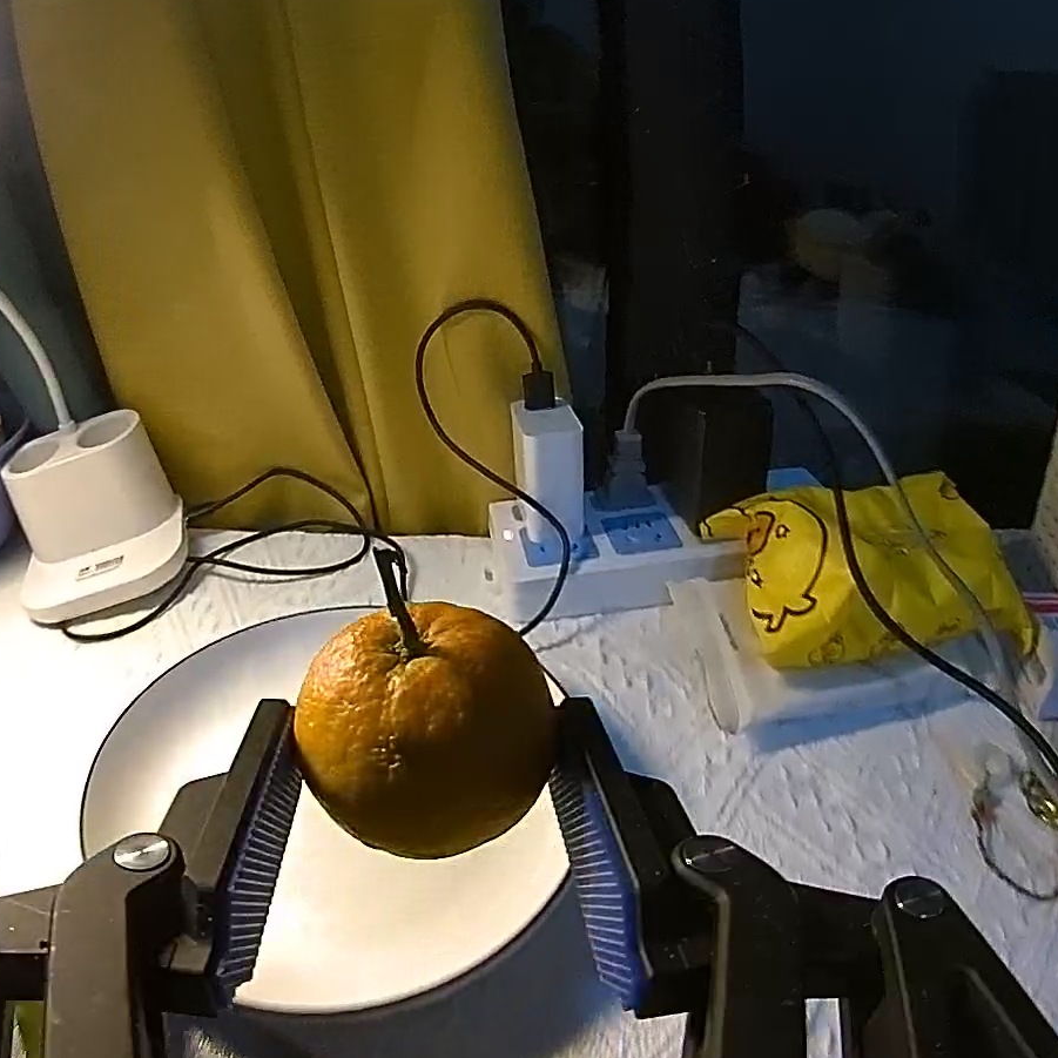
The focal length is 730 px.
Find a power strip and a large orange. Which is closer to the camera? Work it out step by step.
Power strip: pixel (611, 545), depth ≈ 33.5 cm
Large orange: pixel (423, 722), depth ≈ 10.0 cm
Compare the depths: 10.0 < 33.5
Answer: large orange
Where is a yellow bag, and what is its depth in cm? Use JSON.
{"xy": [868, 567], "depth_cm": 23.3}
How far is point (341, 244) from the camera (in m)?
0.319
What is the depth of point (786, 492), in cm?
27.9
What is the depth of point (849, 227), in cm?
33.2
